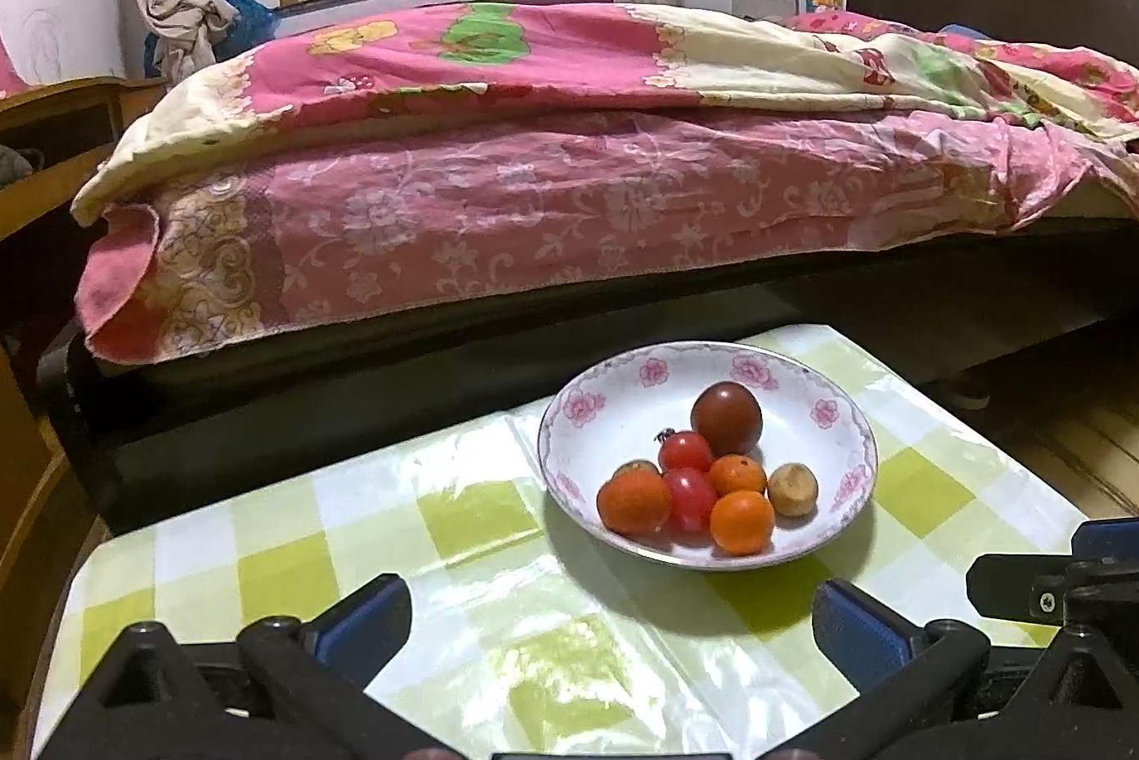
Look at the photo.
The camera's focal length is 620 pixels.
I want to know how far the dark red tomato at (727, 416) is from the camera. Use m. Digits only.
0.335
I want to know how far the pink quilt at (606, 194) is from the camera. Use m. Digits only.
0.377
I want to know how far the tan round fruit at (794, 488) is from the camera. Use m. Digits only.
0.302
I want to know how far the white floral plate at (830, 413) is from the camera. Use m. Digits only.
0.351
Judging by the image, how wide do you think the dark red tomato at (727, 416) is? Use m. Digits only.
0.037
